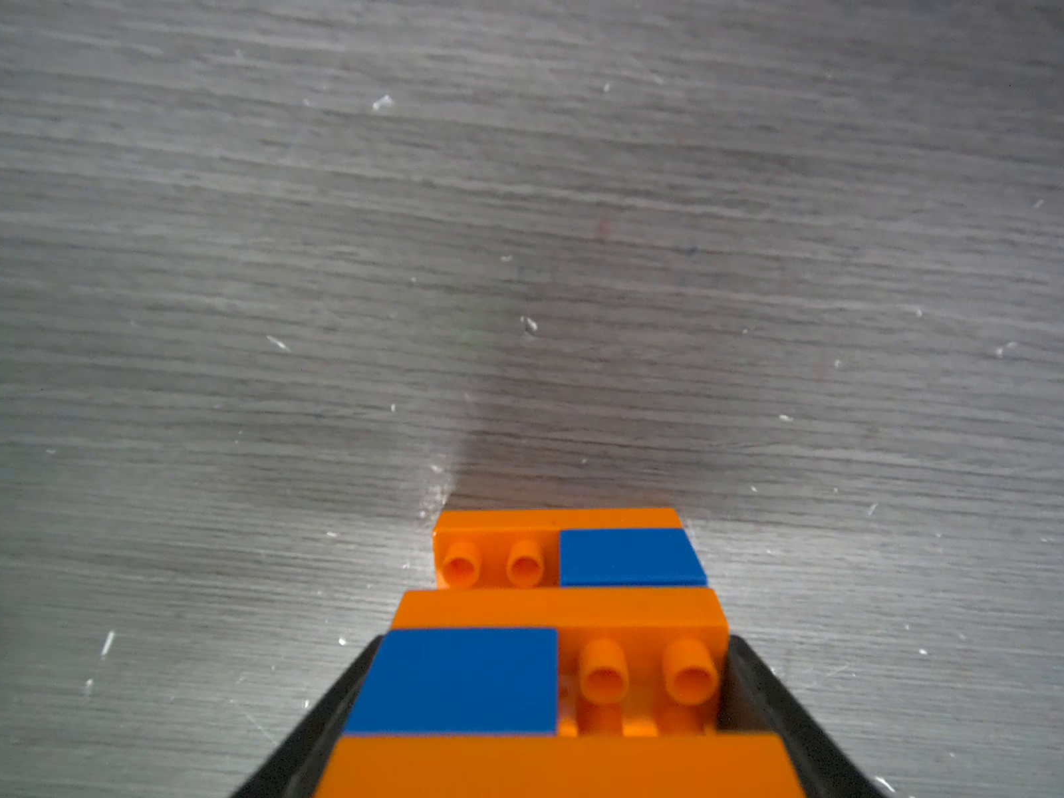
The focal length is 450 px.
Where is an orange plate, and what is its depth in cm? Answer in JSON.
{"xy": [729, 763], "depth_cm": 5.6}
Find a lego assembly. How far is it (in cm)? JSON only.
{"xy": [569, 650], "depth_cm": 7.6}
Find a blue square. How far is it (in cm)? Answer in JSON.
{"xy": [449, 679], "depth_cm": 6.7}
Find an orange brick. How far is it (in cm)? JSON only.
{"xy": [658, 630], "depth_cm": 7.6}
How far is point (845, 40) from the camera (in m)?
0.092
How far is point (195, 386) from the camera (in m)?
0.112
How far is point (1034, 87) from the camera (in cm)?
9.4
